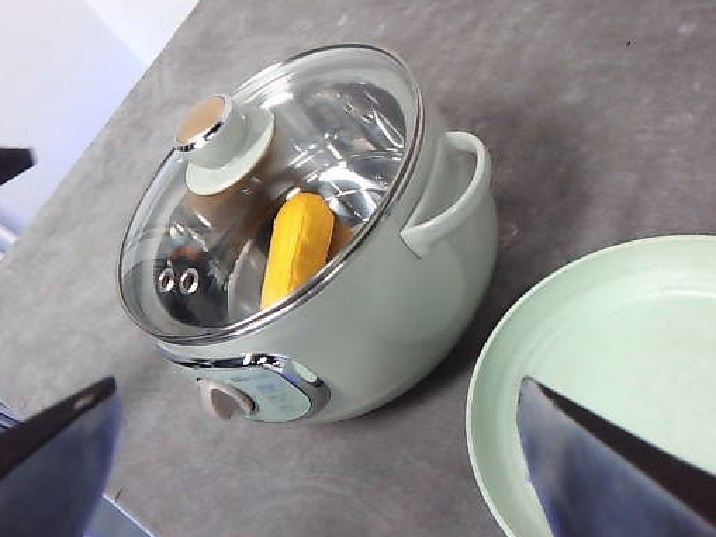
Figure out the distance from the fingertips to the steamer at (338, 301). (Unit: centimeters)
20.6 cm
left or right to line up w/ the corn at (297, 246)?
left
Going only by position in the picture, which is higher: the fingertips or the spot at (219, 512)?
the fingertips
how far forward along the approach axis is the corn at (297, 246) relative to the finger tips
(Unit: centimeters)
30.1 cm
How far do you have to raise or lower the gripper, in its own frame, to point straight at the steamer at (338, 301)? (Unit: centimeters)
6.6 cm down
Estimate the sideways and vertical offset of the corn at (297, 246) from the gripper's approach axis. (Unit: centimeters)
1.5 cm left, 7.1 cm down
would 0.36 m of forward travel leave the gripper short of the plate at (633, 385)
no
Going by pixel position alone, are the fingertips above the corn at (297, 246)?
no
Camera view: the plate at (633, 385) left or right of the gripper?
right
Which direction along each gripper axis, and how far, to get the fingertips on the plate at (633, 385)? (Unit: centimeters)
17.0 cm right, 11.1 cm down, 18.4 cm forward
